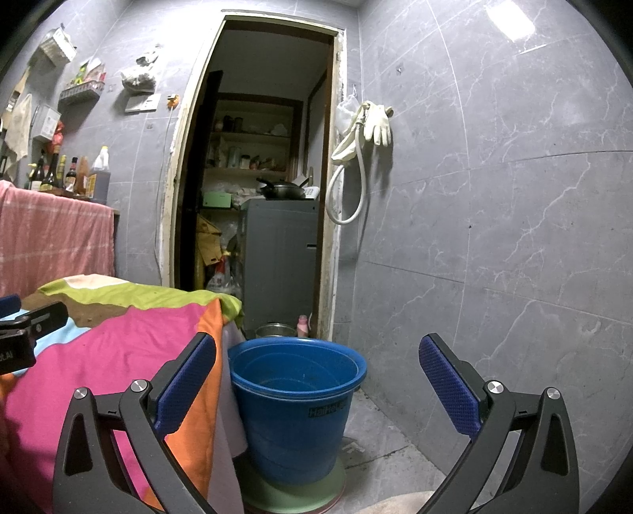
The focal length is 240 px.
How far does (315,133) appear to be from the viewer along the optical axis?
184.7 centimetres

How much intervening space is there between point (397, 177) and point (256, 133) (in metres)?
1.77

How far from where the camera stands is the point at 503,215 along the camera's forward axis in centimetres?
41.1

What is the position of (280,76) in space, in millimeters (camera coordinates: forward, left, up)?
(1696, 299, 1674)

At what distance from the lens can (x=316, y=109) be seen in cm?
181.7

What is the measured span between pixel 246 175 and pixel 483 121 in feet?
6.71

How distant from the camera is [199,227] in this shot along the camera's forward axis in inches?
67.57

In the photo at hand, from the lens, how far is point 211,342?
0.10 m

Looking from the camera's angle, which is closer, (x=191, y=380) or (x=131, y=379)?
(x=191, y=380)

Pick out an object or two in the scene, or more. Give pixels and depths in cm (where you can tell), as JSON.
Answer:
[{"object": "doorway", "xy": [261, 178]}, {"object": "grey tiled wall", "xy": [494, 237], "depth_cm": 43.7}, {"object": "blue bucket", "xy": [296, 399], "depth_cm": 30.2}, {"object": "green mat", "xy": [292, 494]}]

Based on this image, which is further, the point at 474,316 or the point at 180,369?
the point at 474,316

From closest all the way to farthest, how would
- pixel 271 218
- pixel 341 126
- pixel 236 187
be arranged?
pixel 341 126, pixel 271 218, pixel 236 187

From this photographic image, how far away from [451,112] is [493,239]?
39.2cm

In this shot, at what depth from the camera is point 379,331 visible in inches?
35.00

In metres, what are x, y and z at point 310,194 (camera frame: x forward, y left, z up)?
(1.672, 0.026, 0.488)

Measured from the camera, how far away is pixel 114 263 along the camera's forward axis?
759 millimetres

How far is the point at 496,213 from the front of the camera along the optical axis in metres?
0.43

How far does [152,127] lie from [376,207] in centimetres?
102.4
